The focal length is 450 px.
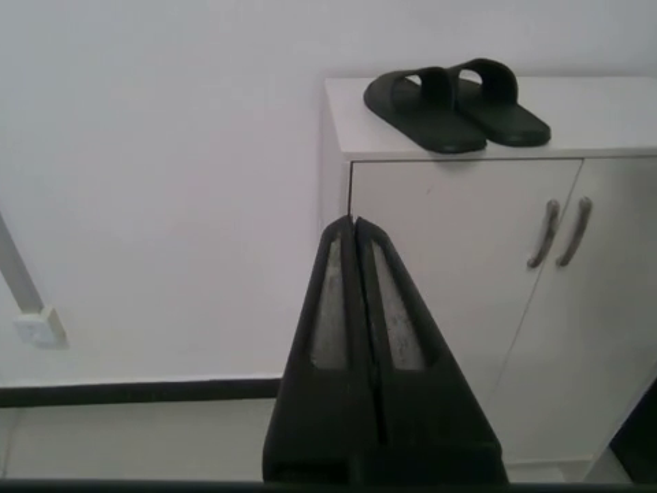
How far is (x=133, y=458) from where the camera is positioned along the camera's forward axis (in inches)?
30.99

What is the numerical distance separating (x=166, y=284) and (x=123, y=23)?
0.38 meters

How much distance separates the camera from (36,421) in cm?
82.4

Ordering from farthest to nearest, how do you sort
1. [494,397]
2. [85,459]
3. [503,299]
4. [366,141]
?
1. [85,459]
2. [494,397]
3. [503,299]
4. [366,141]

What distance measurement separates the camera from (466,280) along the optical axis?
46.3cm

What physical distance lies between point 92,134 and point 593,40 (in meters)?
0.66

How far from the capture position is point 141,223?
0.65 meters

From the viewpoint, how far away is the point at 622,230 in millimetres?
450

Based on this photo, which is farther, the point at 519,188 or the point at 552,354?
the point at 552,354

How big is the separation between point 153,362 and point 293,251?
357mm

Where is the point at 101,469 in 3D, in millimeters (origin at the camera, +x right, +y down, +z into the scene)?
(-398, 390, 761)

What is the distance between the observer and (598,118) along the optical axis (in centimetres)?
46.5

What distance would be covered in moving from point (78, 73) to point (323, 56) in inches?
11.74

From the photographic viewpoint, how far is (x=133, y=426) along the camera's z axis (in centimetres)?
82.7

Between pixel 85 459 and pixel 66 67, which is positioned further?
pixel 85 459

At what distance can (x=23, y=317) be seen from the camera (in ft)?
2.31

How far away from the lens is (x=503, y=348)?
537 mm

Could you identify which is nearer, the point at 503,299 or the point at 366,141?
the point at 366,141

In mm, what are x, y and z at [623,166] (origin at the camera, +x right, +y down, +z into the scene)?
(266, -72, 409)

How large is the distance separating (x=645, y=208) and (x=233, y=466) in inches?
28.82

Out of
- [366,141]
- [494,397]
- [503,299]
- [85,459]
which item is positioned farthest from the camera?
[85,459]

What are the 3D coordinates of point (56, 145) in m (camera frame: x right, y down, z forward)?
(-0.358, -0.132, 0.575)

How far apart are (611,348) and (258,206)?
500 millimetres
